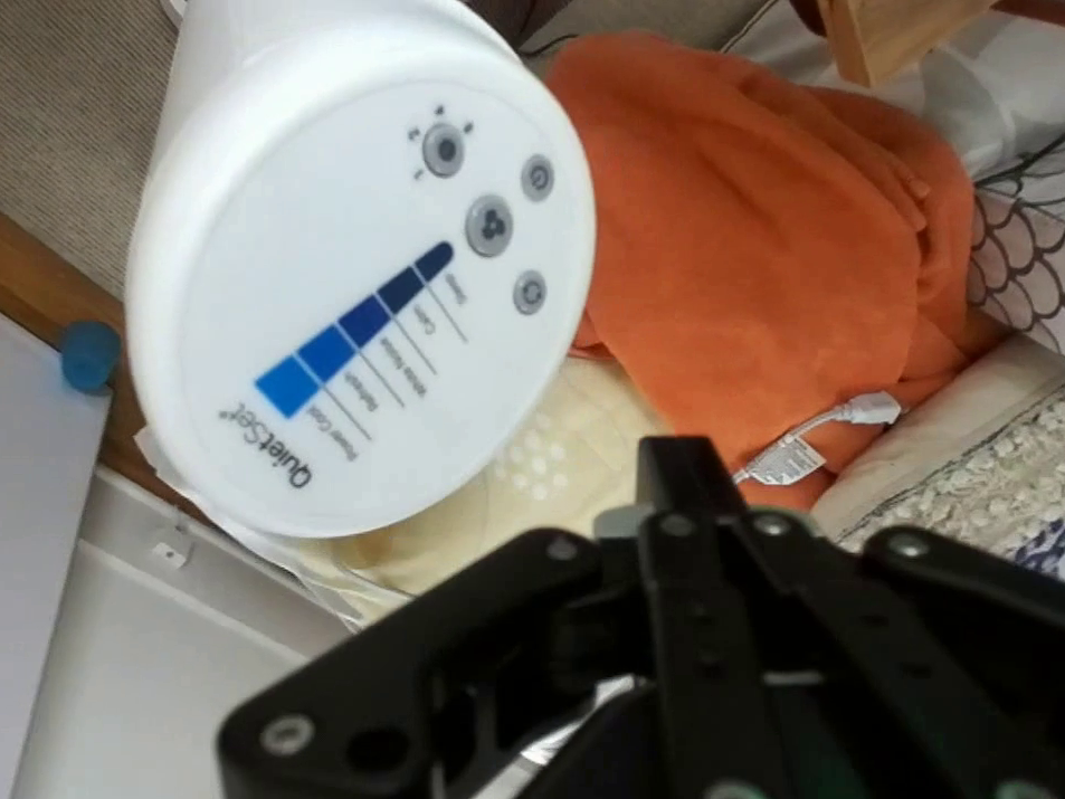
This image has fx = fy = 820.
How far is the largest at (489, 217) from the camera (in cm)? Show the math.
Physical size ≈ 1.6 cm
Edges: (489, 196), (489, 256)
Apparent size = 256 - 196 = 60 px
Distance from the camera = focal length * physical size / apparent size = 820 * 1.6 / 60 = 21.9 cm
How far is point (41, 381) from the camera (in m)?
1.103
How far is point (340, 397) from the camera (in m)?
0.204
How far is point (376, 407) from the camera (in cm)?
21.1
